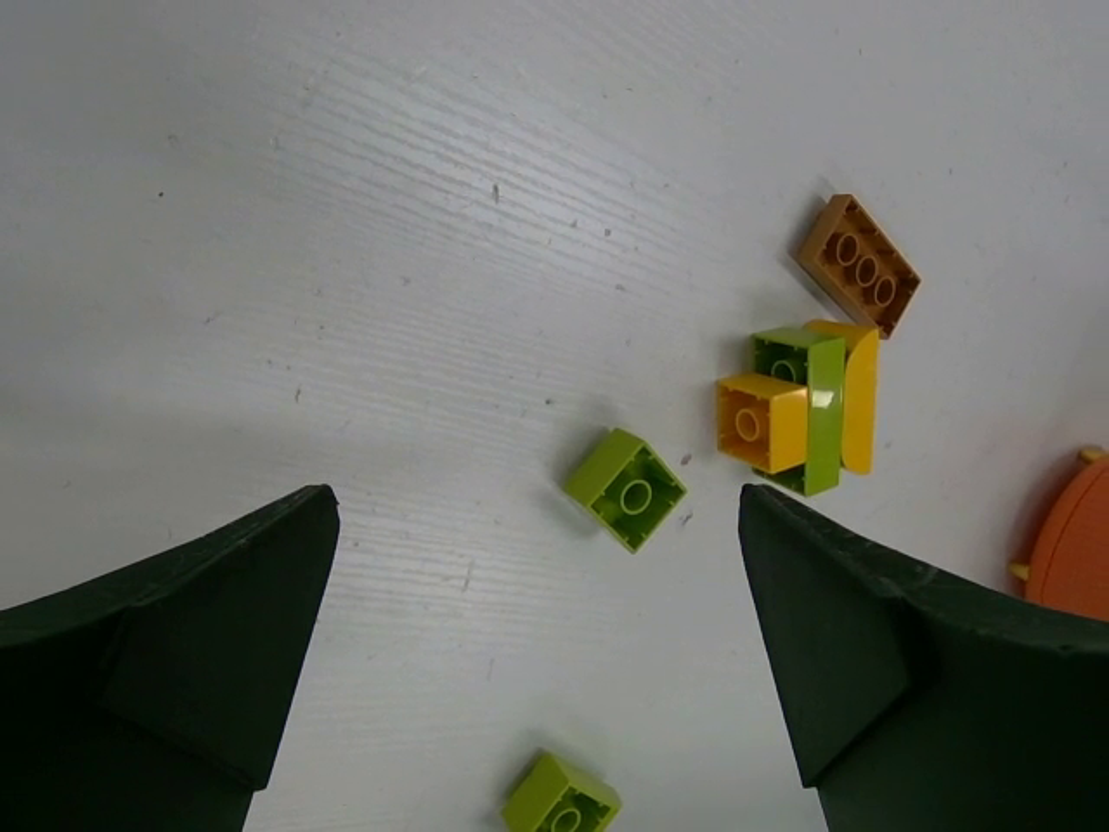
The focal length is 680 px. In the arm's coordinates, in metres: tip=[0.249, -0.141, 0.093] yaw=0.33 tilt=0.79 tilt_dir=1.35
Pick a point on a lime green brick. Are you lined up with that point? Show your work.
Lime green brick: pixel (560, 798)
Spot straight below the gripper: (421, 422)
Gap right in the image: about 0.042 m
Gap up in the image: about -0.153 m
Image right, in the arm's axes = (cos(yaw), sin(yaw)) = (cos(0.33), sin(0.33)) = (0.946, 0.324)
Image up, in the arm's axes = (-sin(yaw), cos(yaw)) = (-0.324, 0.946)
Move = gap right * image right + gap up * image up = 0.042 * (0.946, 0.324) + (-0.153) * (-0.324, 0.946) = (0.089, -0.131) m
Goal = tip + move = (0.249, -0.141) + (0.089, -0.131) = (0.338, -0.272) m
Length of the move = sqrt(0.089^2 + (-0.131)^2) = 0.158 m
Lined up (within 0.02 m)? 0.158 >= 0.02, so no
